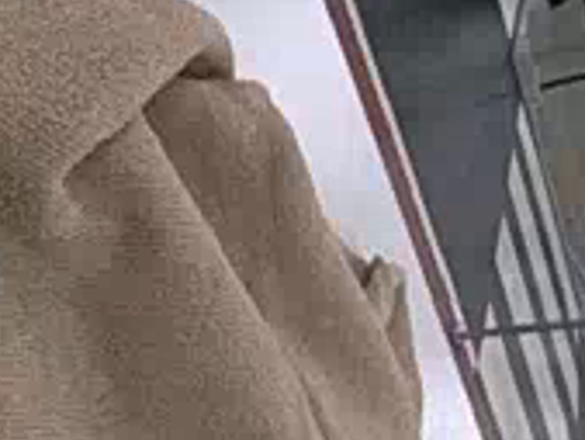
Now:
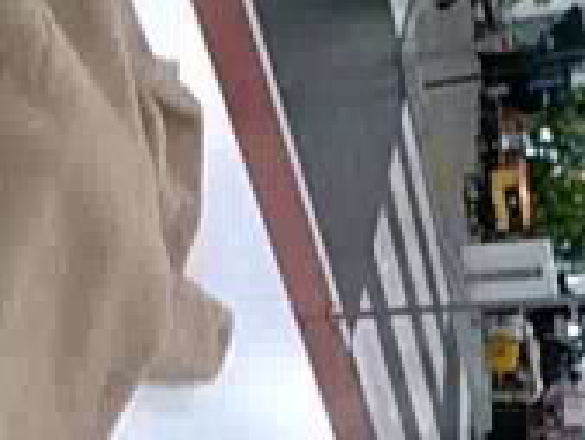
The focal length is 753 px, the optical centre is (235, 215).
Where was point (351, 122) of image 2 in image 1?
[465, 131]
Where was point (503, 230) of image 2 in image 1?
out of view
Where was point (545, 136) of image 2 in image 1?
out of view
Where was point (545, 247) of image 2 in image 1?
out of view
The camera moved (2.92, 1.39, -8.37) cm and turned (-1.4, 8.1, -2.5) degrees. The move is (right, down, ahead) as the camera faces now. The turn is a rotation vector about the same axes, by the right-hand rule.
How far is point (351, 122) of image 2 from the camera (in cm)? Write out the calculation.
Same point in image 1: (465, 131)
Lens distortion: small
Without the rotation = (465, 131) rotated by (1.4, -8.1, 2.5) degrees = (357, 123)
Shift in x = 357 - 351 = 6 px, too small to triangulate
Estimated depth ≈ 461.5 cm
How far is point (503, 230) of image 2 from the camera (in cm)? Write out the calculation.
Same point in image 1: out of view, so can't triangulate
Estimated depth ≈ 901.7 cm
